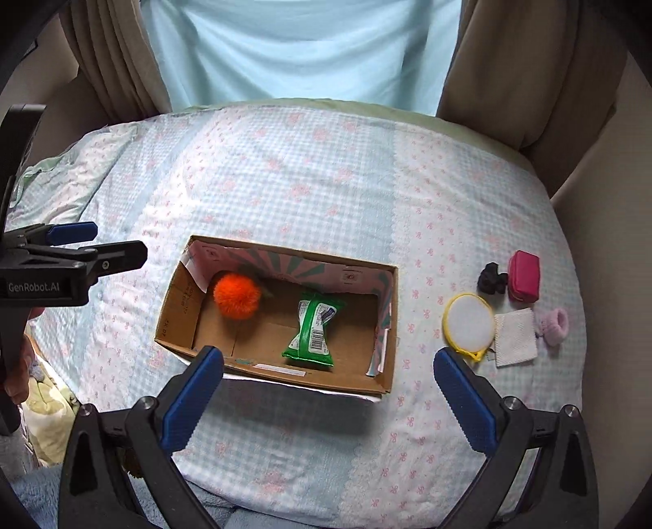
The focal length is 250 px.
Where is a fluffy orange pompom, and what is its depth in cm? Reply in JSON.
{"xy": [237, 301], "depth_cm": 35.0}
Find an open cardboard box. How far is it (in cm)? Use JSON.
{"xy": [177, 303], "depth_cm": 33.2}
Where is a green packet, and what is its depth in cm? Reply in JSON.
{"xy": [314, 332], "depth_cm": 34.7}
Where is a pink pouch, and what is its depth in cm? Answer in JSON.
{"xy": [525, 276], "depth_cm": 37.9}
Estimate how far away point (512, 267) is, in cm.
40.4
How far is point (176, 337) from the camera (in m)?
0.324
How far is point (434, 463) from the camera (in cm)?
29.3
